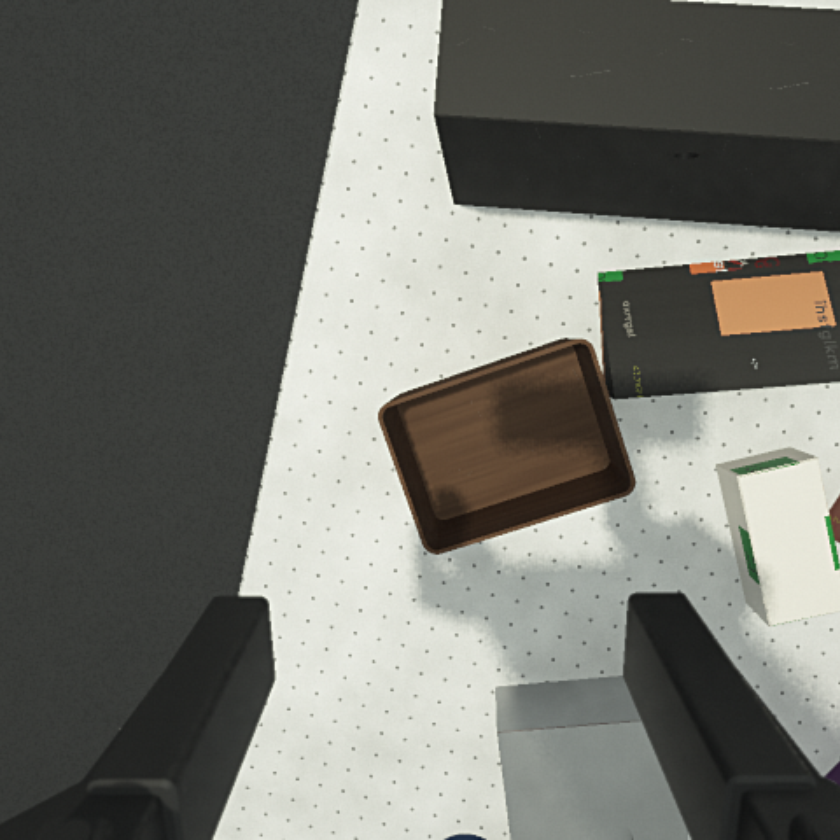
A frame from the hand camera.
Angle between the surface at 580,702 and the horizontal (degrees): 90
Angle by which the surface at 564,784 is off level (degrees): 0
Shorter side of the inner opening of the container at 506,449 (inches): 2.6
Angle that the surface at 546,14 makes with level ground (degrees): 0
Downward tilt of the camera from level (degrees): 81
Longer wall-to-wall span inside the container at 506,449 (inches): 3.7
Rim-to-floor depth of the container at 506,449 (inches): 1.9
